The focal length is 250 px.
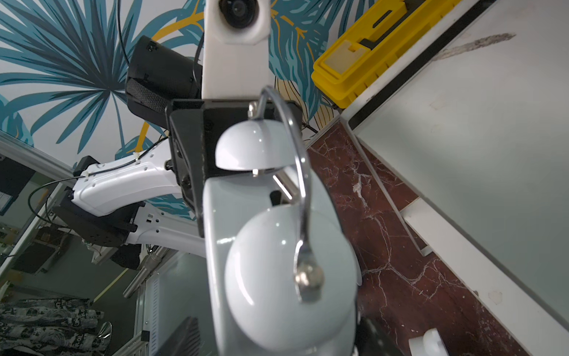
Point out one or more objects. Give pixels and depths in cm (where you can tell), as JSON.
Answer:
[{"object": "shelf", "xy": [500, 143], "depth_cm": 15.9}, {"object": "yellow toolbox", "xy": [367, 48], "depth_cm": 54.8}, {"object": "white bell clock", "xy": [284, 276]}]

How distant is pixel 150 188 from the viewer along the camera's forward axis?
1.078ft

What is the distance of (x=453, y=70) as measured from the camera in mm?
205

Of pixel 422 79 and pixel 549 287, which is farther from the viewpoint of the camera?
pixel 422 79

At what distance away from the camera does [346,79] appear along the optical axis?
21.18 inches

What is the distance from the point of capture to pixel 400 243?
0.484m

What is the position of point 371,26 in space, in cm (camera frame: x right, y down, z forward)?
(19.4, -31.7, 57.6)

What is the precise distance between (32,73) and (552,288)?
797 millimetres

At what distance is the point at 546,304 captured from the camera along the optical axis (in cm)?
11.5

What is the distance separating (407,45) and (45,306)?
301.5 cm

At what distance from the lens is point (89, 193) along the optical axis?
1.102ft

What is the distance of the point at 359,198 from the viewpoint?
583 mm

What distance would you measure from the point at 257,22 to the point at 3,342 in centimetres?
284.3

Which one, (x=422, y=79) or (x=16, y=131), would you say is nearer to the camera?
(x=422, y=79)

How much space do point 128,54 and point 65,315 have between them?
8.427ft

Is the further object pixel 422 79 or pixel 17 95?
pixel 17 95

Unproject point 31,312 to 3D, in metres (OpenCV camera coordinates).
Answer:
(-2.061, 1.023, 1.881)

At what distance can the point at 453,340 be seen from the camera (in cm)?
37.2
